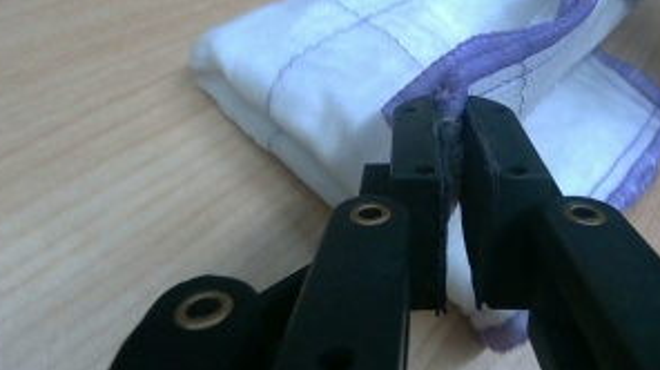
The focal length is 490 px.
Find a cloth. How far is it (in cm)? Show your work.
Pixel: (447, 18)
Opposite edges: (197, 76), (621, 62)
Apparent size = sqrt((621 - 197)**2 + (76 - 62)**2) = 424 px
Physical size ~ 16.9 cm
Depth = focal length * physical size / apparent size = 490 * 16.9 / 424 = 19.5 cm
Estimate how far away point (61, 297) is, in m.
0.117
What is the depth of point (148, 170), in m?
0.142
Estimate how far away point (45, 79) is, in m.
0.152
